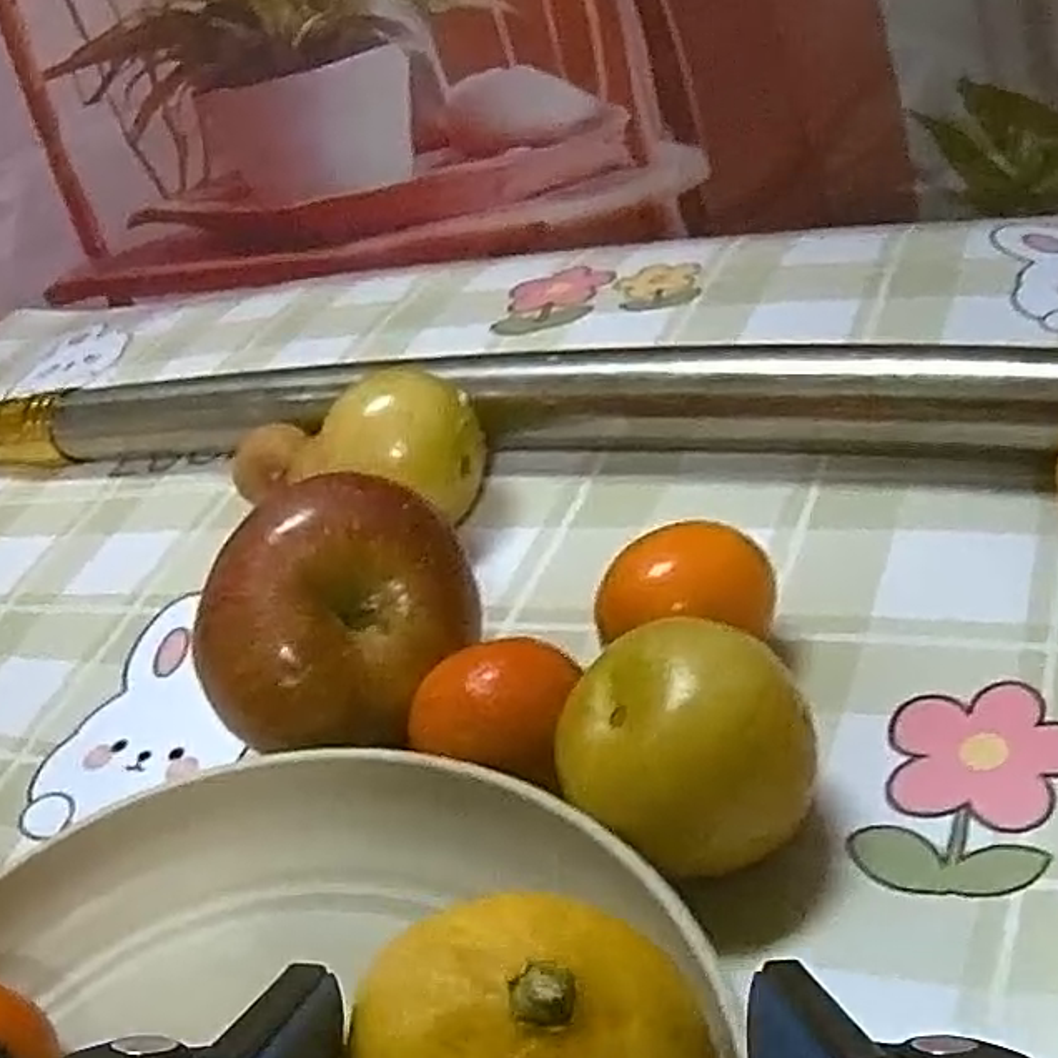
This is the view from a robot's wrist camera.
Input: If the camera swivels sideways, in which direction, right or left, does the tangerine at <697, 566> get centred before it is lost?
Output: Right
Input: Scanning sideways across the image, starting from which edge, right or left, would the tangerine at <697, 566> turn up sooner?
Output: Right
